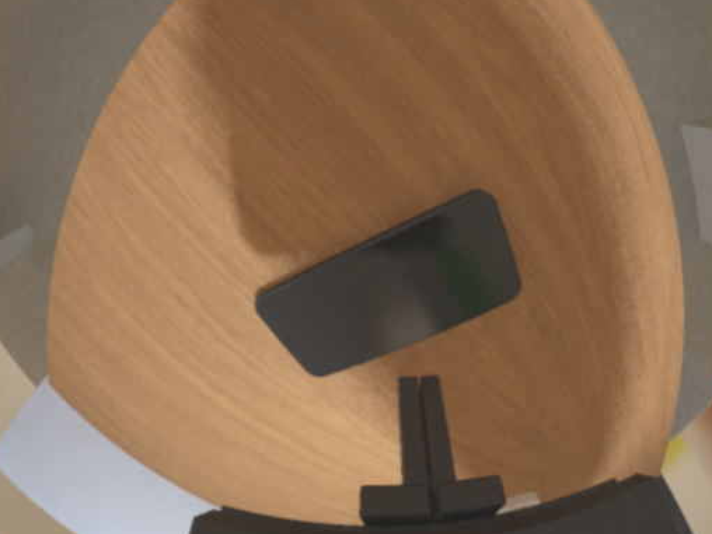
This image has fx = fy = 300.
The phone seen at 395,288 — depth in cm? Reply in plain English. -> About 16.3cm from the camera.
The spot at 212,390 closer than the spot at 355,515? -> Yes
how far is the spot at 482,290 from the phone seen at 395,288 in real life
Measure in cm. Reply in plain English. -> Around 5.0cm, point to point.
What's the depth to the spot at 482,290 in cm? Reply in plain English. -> Depth: 16.1cm.
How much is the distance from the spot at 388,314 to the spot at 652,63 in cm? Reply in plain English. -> They're about 144.9cm apart.
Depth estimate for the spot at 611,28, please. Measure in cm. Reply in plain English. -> Depth: 54.6cm.
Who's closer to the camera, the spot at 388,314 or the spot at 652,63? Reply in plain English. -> It looks like the spot at 388,314 is nearer.
